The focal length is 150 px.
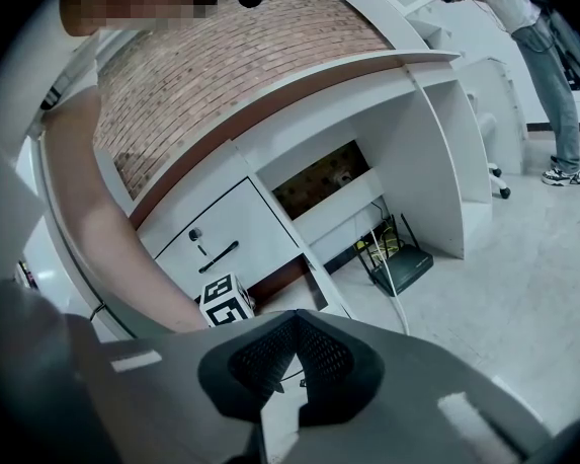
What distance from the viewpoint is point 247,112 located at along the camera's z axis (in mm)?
209

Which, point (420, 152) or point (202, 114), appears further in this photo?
point (202, 114)

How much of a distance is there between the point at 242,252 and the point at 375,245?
83.2cm

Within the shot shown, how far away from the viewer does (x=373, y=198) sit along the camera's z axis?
73.3 cm

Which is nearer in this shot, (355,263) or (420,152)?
(420,152)

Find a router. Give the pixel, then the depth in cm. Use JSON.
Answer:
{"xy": [406, 263], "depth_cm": 57.1}

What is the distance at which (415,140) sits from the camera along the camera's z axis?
365mm

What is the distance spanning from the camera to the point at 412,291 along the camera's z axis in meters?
0.49

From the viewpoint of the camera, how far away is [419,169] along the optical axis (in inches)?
16.53

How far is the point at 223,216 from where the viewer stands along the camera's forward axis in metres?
0.29

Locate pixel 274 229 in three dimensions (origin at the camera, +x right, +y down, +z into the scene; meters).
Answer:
(-0.031, -0.005, 0.309)

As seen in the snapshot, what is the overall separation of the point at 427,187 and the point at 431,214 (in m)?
0.12

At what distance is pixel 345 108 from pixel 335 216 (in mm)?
525

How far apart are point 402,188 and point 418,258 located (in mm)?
321

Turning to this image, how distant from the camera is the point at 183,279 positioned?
1.030 ft

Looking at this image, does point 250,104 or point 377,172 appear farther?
point 377,172

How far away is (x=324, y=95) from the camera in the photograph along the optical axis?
254 mm

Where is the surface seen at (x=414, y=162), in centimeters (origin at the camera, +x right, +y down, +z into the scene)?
(43.9, -25.3, 42.3)
